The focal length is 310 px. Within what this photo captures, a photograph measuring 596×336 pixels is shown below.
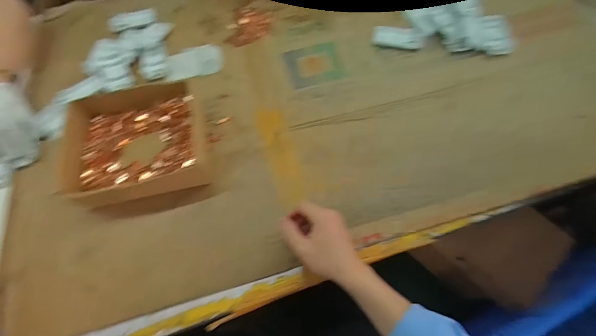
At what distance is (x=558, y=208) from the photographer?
87.0cm

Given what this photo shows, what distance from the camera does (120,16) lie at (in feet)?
2.27

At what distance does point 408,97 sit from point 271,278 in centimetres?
38.7

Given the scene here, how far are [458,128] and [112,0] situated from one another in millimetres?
810

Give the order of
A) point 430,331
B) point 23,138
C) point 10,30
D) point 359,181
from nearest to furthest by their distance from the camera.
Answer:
point 430,331 < point 359,181 < point 23,138 < point 10,30

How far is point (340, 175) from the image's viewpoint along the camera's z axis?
0.49 meters

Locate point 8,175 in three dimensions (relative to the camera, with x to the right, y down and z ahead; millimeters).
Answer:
(-497, 14, 526)

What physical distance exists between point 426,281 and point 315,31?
89.4 cm

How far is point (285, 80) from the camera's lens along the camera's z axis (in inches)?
23.34

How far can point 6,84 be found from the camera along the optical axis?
22.56 inches

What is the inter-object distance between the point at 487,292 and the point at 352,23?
2.646ft

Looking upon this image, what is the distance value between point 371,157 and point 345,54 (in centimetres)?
23.8

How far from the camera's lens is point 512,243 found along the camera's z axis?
2.613 feet

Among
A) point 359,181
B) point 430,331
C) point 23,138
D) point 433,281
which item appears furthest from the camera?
point 433,281

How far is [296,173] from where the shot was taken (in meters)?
0.51

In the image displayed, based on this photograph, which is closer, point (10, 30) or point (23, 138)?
point (23, 138)

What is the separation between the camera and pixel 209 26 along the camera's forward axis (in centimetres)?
66.3

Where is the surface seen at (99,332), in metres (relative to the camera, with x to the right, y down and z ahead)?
(-0.284, 0.235, 0.437)

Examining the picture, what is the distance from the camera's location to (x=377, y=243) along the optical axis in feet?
1.51

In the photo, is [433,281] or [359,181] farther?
[433,281]

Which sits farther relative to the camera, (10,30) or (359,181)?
(10,30)

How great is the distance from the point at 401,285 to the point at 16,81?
1226mm

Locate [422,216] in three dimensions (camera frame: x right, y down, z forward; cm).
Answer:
(18.8, 7.3, 46.6)
